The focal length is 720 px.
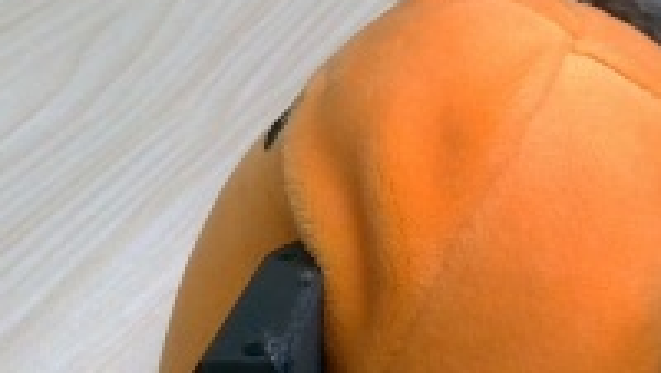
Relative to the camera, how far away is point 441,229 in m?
0.085

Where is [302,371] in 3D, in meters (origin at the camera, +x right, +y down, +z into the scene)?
(-0.003, 0.020, 0.079)

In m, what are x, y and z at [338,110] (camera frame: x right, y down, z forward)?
(0.001, -0.010, 0.096)

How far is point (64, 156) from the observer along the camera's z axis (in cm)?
28.3

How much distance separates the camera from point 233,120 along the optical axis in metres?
0.306

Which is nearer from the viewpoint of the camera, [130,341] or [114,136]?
[130,341]

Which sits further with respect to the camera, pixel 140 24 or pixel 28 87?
pixel 140 24

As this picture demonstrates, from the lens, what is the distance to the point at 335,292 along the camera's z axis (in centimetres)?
9.1

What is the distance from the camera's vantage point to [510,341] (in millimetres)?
82

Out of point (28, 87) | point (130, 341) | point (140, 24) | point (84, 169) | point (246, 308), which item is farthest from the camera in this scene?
point (140, 24)

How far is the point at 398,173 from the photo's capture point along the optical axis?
8.9cm

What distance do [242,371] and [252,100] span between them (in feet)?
0.826

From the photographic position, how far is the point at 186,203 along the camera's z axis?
26.9cm

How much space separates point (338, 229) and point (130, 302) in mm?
159

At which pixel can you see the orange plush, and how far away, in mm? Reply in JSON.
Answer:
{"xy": [513, 278], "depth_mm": 82}

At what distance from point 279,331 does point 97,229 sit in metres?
0.194

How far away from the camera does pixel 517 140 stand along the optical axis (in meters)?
0.084

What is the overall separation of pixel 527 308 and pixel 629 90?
1.19 inches
